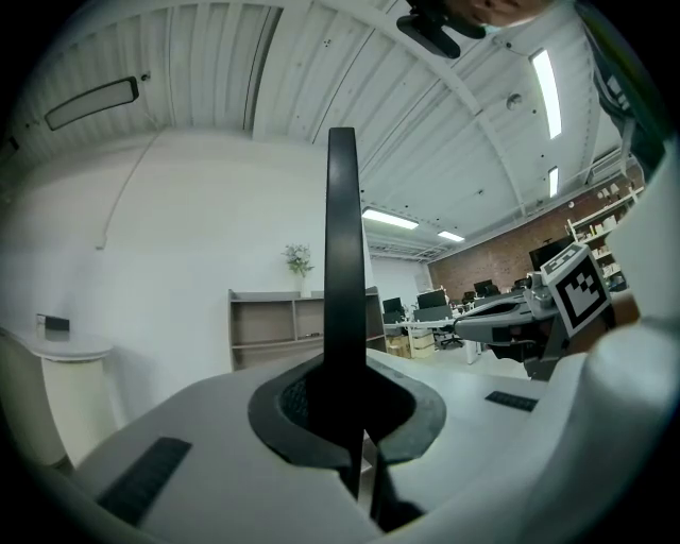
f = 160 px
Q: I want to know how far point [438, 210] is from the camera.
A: roughly 128.7 inches
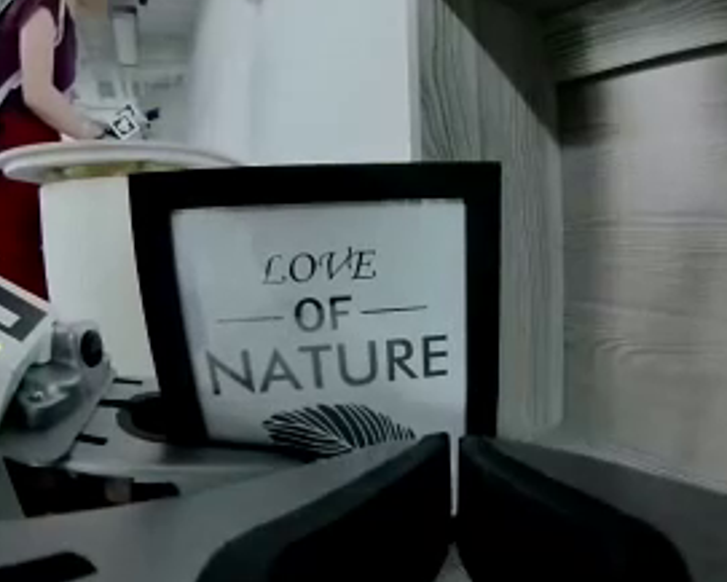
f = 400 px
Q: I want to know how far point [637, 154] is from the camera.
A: roughly 8.9 inches
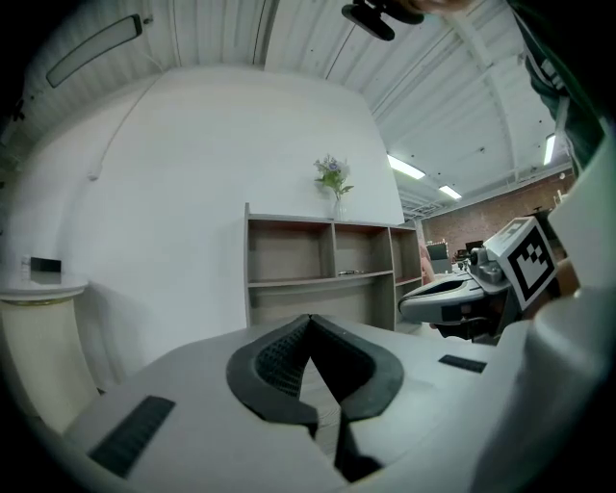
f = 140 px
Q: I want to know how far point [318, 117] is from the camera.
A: roughly 32.6 inches
